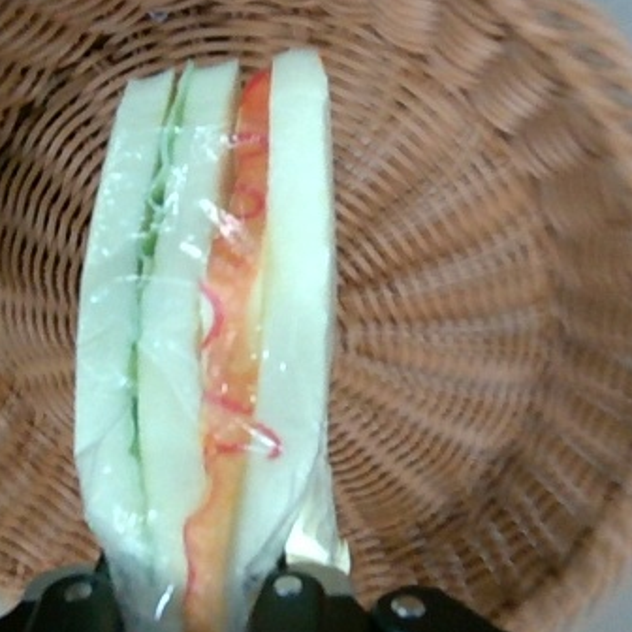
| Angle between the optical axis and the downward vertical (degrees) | 25 |
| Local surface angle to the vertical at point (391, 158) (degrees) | 88 |
